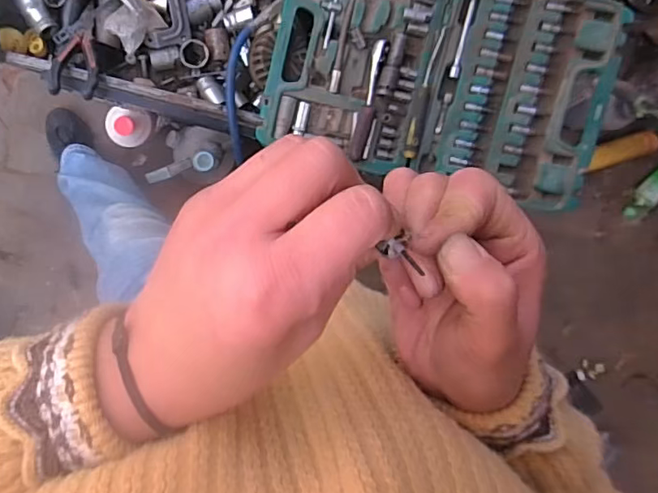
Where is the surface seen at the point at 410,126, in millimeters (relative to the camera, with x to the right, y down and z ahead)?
(93, -147, 647)

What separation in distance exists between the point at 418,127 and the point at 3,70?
1.06 metres

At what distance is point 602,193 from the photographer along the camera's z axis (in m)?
1.55

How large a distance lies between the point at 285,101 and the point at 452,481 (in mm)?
478

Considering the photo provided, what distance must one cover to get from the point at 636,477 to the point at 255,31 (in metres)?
1.85

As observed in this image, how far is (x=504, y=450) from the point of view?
0.960 feet

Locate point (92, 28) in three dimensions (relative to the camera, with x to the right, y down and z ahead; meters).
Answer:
(-0.285, -0.262, 0.584)

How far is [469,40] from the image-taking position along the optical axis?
2.123 ft

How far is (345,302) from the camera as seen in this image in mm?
333

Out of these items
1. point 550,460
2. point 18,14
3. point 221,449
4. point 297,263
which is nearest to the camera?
point 297,263

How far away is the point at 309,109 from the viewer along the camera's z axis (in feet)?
2.06

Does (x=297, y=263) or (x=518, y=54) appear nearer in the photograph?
(x=297, y=263)

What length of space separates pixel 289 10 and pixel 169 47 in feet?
0.52

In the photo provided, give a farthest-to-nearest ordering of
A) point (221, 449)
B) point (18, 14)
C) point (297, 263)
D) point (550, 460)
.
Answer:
point (18, 14) > point (550, 460) > point (221, 449) > point (297, 263)

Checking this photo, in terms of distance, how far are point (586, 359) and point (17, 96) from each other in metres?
1.74

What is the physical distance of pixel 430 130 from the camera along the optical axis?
66.9 cm

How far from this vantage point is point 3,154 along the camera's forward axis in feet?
3.93

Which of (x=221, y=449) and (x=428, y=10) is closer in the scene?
(x=221, y=449)

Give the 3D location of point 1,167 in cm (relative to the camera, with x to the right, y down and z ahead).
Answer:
(-82.1, -19.7, 120.9)

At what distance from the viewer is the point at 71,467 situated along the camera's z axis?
0.21 meters

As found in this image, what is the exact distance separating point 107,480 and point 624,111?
1.36 meters

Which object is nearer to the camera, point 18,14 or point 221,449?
point 221,449

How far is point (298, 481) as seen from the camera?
22.7 cm
